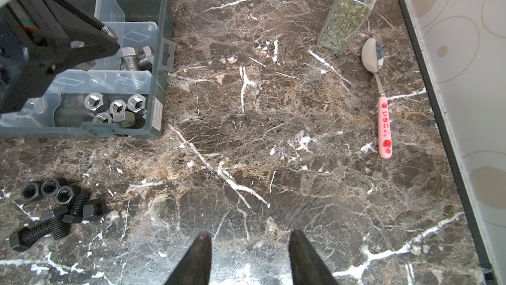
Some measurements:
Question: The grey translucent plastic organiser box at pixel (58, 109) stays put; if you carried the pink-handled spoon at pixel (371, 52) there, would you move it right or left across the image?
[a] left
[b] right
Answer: a

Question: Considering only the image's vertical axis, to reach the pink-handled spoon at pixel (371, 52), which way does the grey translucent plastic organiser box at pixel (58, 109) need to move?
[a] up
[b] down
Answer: a

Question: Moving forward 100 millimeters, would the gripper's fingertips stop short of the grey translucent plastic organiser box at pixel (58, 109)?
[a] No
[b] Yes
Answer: b

